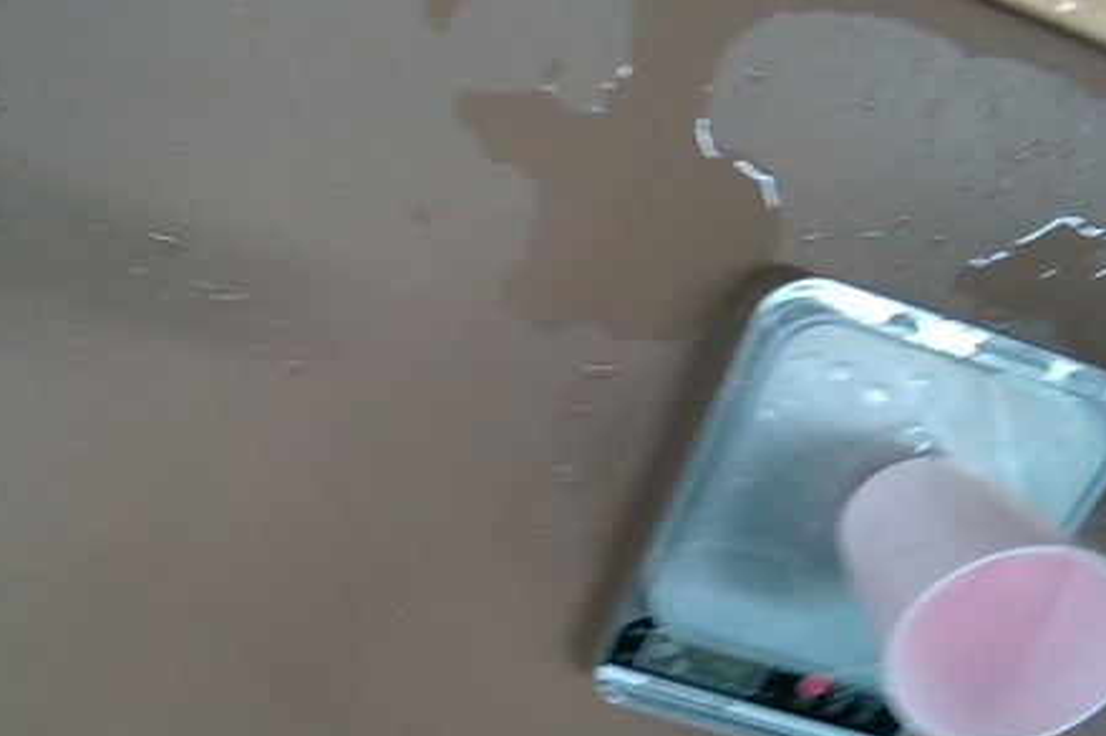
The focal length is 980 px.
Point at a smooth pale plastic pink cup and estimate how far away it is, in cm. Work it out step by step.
Position in the image: (1001, 664)
Endpoints: (905, 721), (1036, 515)
Size in pixels = √((1036 - 905)² + (721 - 515)²) = 244 px
Real size ≈ 7.5 cm
Depth = focal length · real size / size in pixels = 980 · 7.5 / 244 = 30.1 cm
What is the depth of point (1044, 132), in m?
0.342
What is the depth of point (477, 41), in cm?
33.7
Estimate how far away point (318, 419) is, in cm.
40.5
